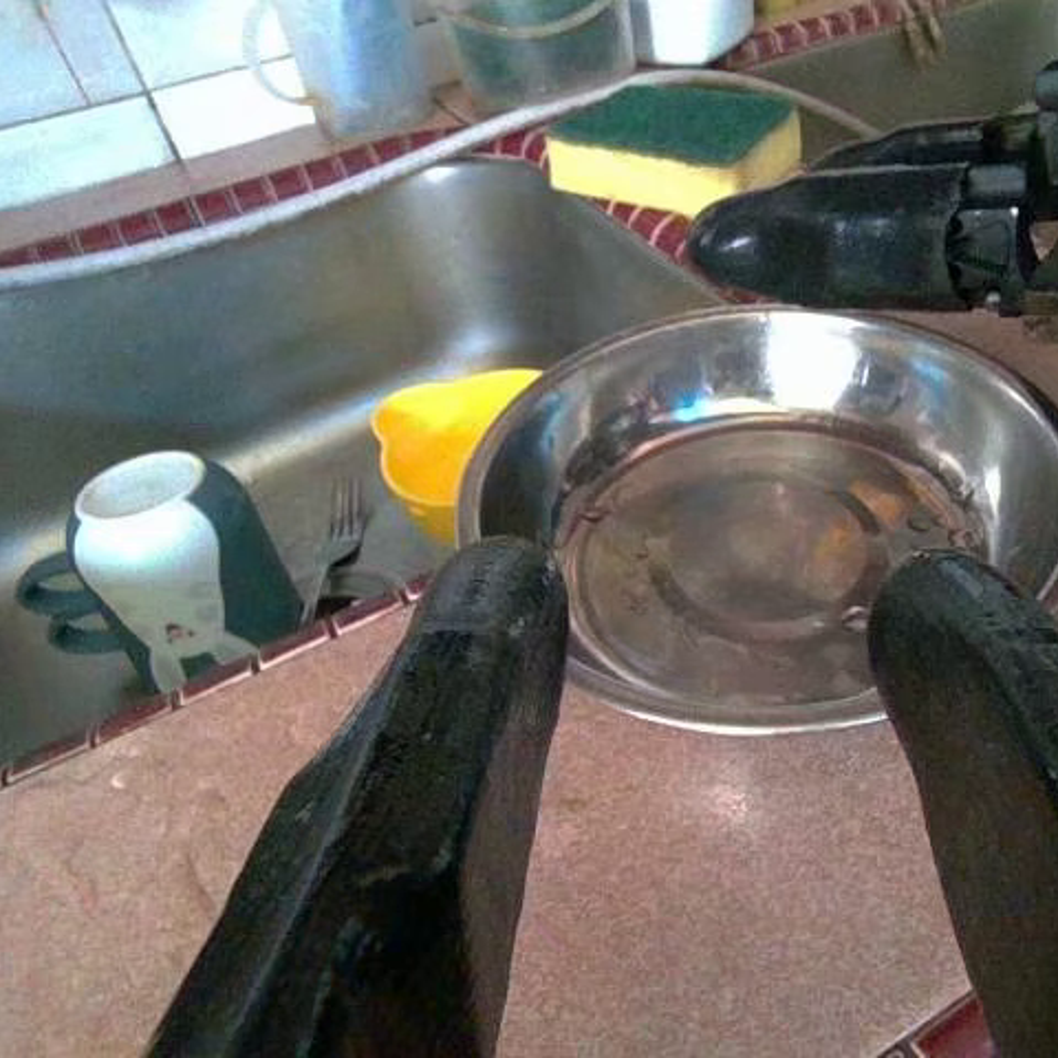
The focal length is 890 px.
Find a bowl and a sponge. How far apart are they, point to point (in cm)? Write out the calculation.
Bowl: pixel (728, 472), depth ≈ 25.8 cm
Sponge: pixel (675, 148), depth ≈ 38.0 cm
Offset in the image plane ≈ 14.8 cm
Depth offset = 38.0 - 25.8 = 12.2 cm
Distance = sqrt(offset in the image plane^2 + depth offset^2) = sqrt(14.8^2 + 12.2^2) = 19.2 cm
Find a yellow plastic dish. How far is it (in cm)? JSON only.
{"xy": [430, 428], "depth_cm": 46.7}
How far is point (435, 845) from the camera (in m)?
0.060
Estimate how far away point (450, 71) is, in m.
0.496
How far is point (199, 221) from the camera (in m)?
0.452
